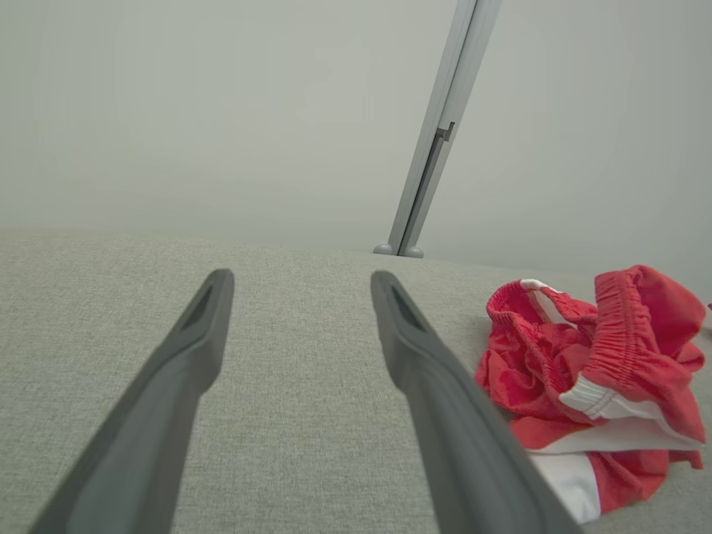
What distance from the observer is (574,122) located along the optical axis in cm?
72.9

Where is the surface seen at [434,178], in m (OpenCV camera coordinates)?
(0.156, -0.179, 0.749)

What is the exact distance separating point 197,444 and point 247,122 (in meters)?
0.57

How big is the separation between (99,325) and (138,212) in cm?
50.0

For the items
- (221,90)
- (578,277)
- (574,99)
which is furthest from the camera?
(574,99)

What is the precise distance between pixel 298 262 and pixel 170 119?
41.4cm

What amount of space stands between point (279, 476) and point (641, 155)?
3.032 ft

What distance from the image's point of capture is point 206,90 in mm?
591

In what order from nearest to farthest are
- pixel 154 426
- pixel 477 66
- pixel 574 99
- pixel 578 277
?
pixel 154 426
pixel 578 277
pixel 477 66
pixel 574 99

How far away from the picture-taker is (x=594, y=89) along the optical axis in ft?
2.30

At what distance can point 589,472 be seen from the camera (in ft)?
0.73

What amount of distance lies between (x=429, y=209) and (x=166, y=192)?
1.751 ft

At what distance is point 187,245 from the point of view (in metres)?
0.41

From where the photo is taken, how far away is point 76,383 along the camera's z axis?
0.22 m

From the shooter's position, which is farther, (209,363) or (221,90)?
(221,90)

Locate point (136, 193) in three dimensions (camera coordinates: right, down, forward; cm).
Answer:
(-42.7, -14.5, 66.1)

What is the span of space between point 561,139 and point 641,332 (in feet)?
2.19

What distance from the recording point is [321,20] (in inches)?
22.42

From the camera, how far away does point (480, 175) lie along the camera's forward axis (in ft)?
2.49

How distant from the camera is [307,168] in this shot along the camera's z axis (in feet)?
2.27

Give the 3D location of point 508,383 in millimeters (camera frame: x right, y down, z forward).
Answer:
(104, 81, 266)

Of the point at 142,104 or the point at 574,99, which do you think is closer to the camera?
the point at 142,104

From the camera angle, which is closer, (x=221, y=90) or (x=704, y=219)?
(x=221, y=90)
